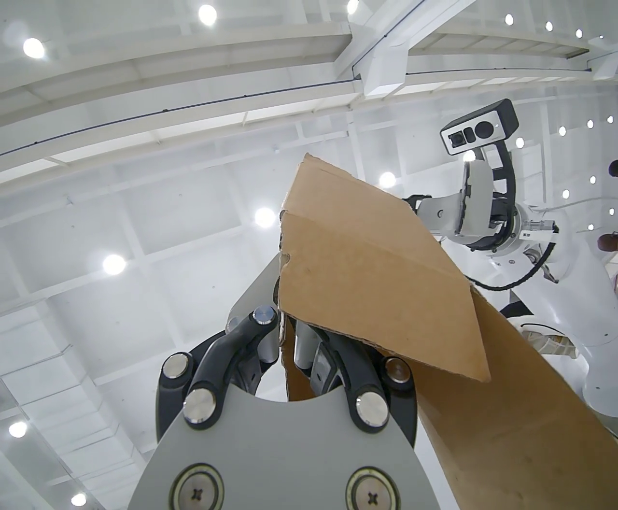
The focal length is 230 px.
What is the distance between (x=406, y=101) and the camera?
3.632 meters

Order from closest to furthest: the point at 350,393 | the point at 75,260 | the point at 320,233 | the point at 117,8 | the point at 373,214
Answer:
the point at 350,393 < the point at 320,233 < the point at 373,214 < the point at 117,8 < the point at 75,260

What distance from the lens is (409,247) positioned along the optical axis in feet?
0.299

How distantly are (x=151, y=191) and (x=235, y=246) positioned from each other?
1.416 metres

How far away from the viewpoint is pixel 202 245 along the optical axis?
3586 mm

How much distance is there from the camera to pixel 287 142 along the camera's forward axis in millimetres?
3656

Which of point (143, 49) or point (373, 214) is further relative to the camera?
point (143, 49)

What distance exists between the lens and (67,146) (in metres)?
2.653

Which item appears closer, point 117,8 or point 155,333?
point 117,8

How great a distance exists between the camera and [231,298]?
379.0 centimetres

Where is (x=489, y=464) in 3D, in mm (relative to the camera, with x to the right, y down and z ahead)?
(70, 75, 73)

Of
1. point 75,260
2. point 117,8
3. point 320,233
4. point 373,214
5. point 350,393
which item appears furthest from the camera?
point 75,260

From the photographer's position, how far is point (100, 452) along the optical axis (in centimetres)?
356.4

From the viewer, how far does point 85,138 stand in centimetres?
267.8

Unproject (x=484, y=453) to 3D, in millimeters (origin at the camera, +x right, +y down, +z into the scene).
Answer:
(69, 72, 75)

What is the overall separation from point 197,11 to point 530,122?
5695mm

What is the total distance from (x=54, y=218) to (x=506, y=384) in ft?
14.769

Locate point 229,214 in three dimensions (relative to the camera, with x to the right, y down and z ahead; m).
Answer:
(-1.008, -0.571, 3.625)

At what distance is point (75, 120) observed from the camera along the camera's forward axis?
2811mm

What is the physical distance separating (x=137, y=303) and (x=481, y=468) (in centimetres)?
414.2

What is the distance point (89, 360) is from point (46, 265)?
4.958ft

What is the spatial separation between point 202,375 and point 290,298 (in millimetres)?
32
